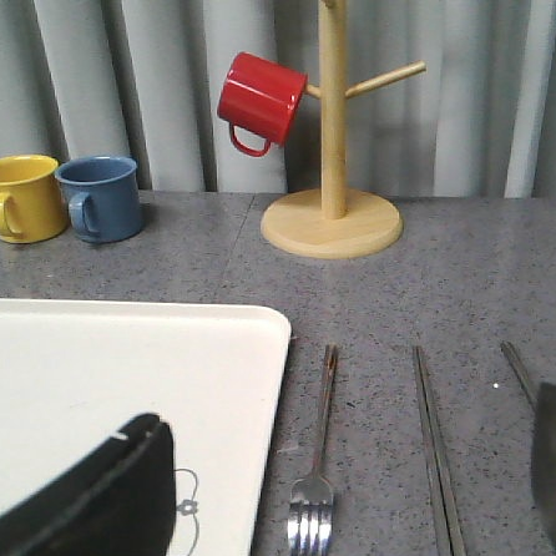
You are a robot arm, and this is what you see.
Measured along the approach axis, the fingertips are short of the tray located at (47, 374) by 28.7 centimeters.
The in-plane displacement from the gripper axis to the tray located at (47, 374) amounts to 21.5 centimeters left and 14.2 centimeters down.
